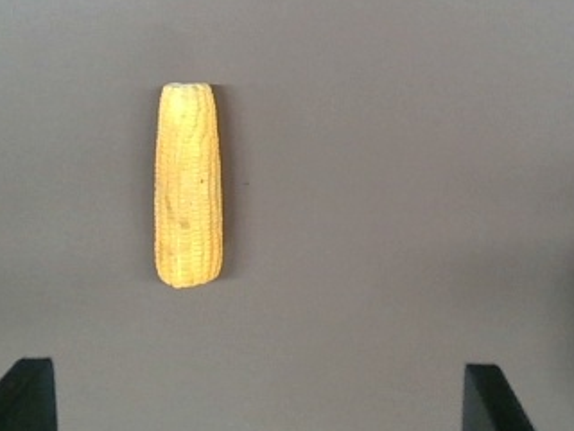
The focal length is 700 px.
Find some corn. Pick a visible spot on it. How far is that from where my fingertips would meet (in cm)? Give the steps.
Where the fingertips would meet: pixel (265, 379), depth ≈ 16.4 cm
Corn: pixel (189, 187), depth ≈ 50.8 cm
Forward = object depth - fingertip depth = 50.8 - 16.4 = 34.4 cm
Right of the fingertips ≈ -7.8 cm
Down from the fingertips ≈ -1.5 cm
Distance = √(forward² + right² + down²) = √(34.4² + (-7.8)² + (-1.5)²) = 35.3 cm
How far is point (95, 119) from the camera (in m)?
0.547
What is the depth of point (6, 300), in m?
0.569
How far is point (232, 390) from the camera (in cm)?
57.6
